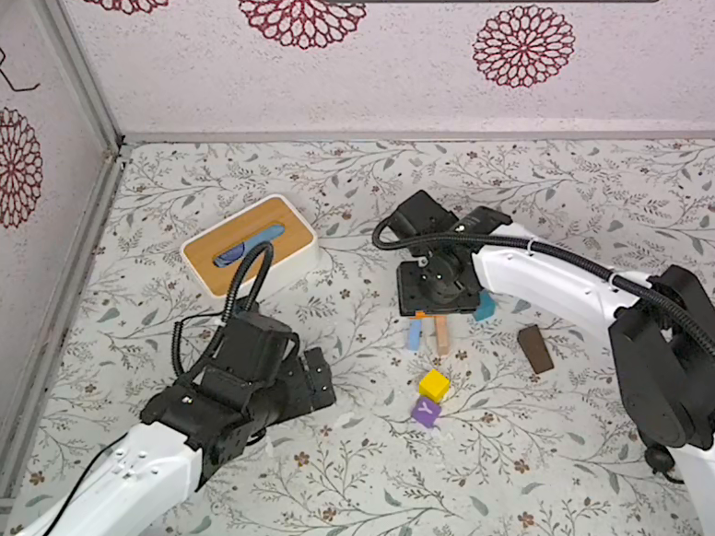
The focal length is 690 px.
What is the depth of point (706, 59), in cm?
116.6
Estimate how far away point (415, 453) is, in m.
0.875
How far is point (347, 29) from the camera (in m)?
1.113
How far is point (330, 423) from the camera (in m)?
0.906
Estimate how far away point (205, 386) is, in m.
0.659
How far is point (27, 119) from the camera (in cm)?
101.8
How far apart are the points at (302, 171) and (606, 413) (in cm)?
62.6
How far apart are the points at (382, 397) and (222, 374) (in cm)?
32.7
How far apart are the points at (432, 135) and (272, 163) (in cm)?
29.3
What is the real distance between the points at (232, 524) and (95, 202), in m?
0.644
